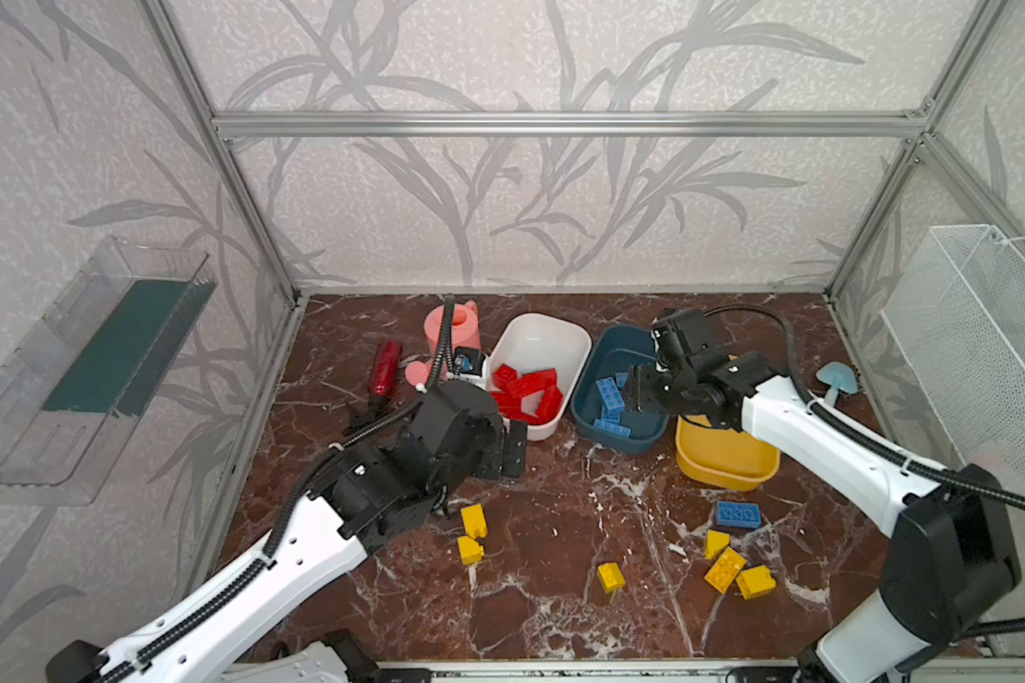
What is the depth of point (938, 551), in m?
0.43
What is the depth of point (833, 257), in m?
1.21
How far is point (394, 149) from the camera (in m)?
1.02
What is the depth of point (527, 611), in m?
0.82
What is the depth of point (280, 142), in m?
1.00
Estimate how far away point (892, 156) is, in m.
1.03
